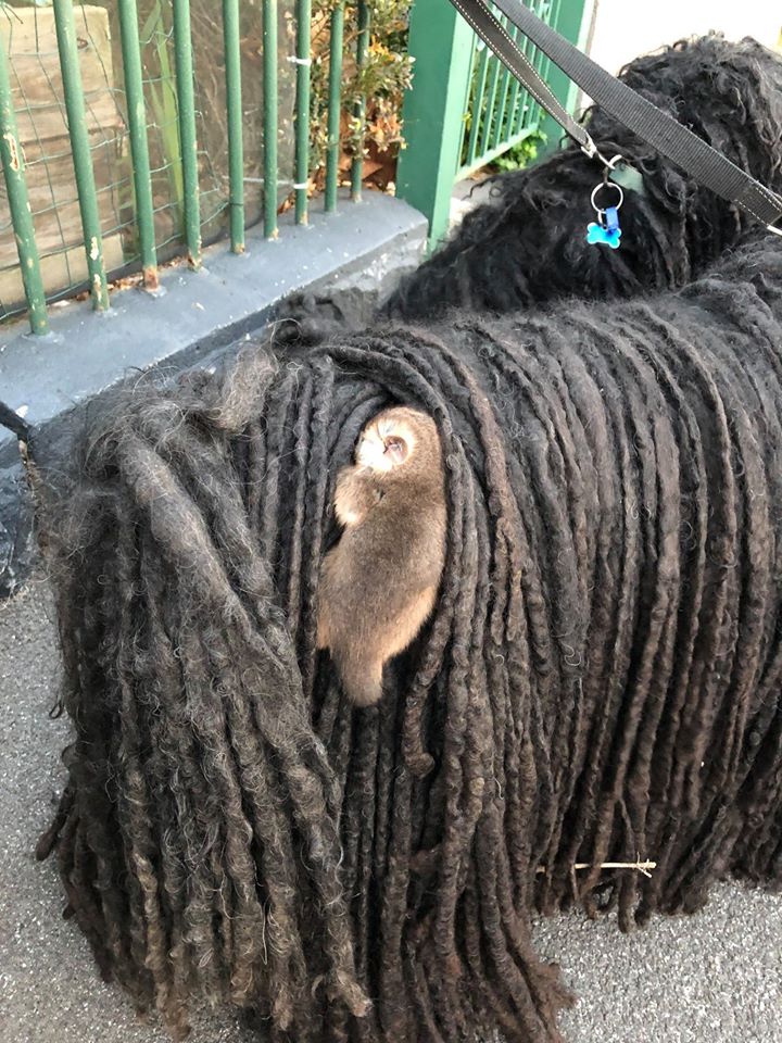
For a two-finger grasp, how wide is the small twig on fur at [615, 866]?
4 millimetres
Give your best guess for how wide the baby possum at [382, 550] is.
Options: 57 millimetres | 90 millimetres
57 millimetres
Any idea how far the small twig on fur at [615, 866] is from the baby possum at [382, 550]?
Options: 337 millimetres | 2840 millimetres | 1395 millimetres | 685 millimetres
337 millimetres
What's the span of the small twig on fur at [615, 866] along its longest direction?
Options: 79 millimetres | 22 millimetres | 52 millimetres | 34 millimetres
79 millimetres
